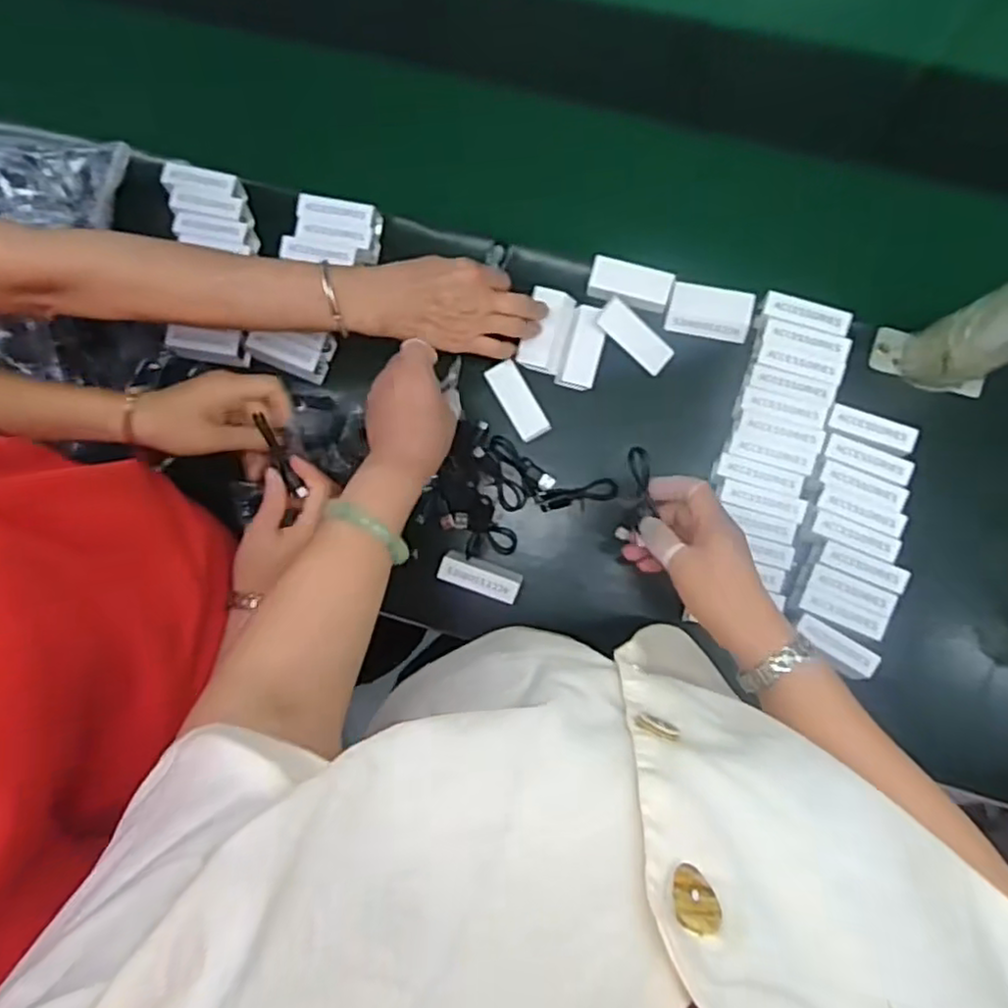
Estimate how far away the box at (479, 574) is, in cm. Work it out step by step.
Opposite edges: (440, 561), (519, 591)
Real size ≈ 8.1 cm
Apparent size = √((519 − 440)² + (591 − 561)²) = 85 px
Focal length ≈ 690 px
Depth = focal length × real size / apparent size = 690 × 8.1 / 85 = 65.8 cm
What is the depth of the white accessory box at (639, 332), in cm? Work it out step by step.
Opposite edges: (602, 307), (665, 366)
Real size ≈ 8.0 cm
Apparent size = √((665 − 602)² + (366 − 307)²) = 86 px
Depth = focal length × real size / apparent size = 690 × 8.0 / 86 = 64.2 cm
